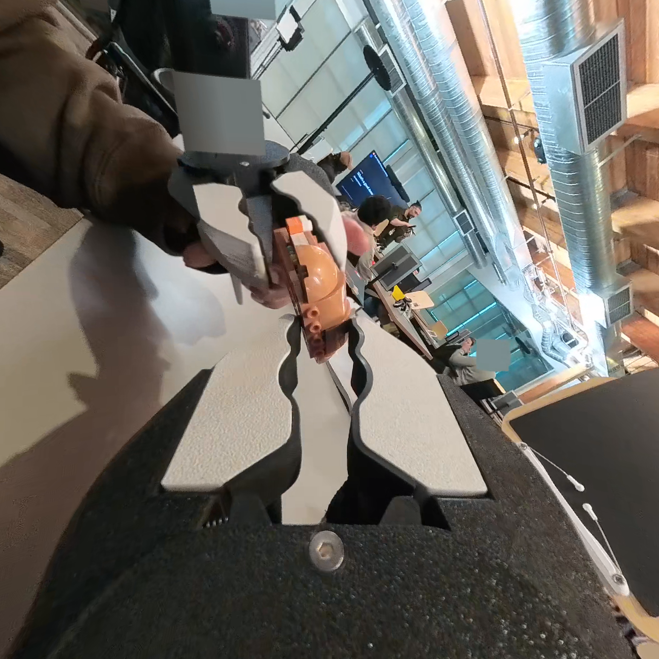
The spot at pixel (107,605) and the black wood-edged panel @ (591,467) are 0.666 meters apart.
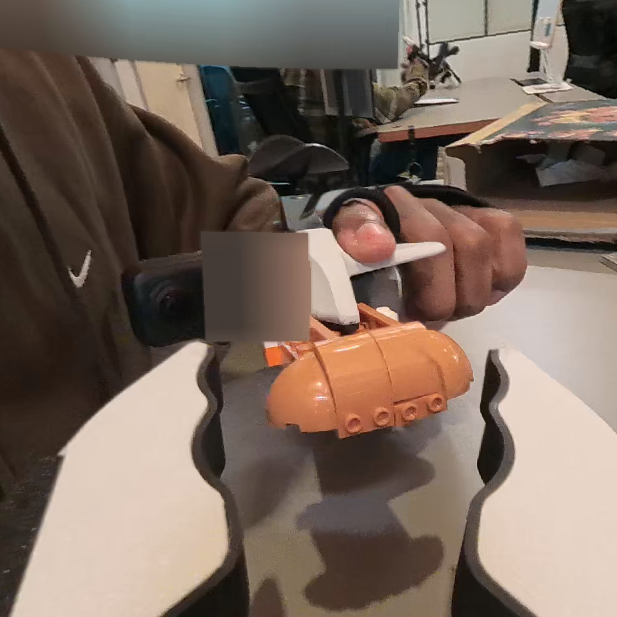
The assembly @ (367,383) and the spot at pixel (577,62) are 4.228 meters apart.
